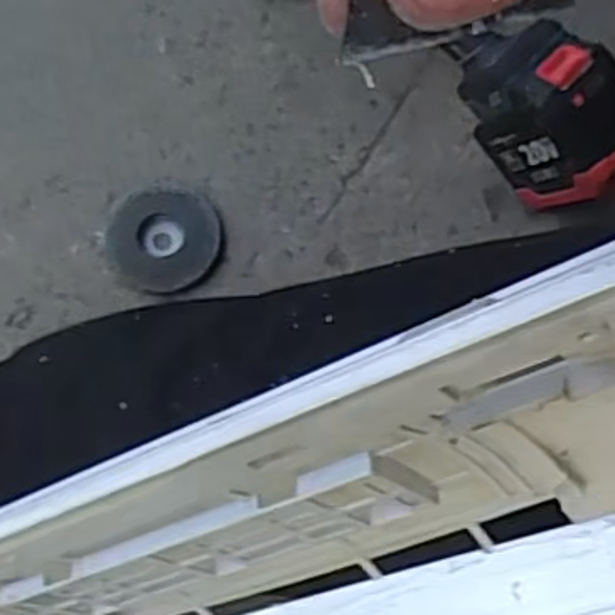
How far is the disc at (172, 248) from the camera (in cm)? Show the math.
Edges: (104, 241), (225, 241)
Actual size ≈ 10.2 cm
Apparent size = 225 − 104 = 121 px
Focal length ≈ 940 px
Depth = focal length × actual size ÷ apparent size = 940 × 10.2 ÷ 121 = 79.2 cm
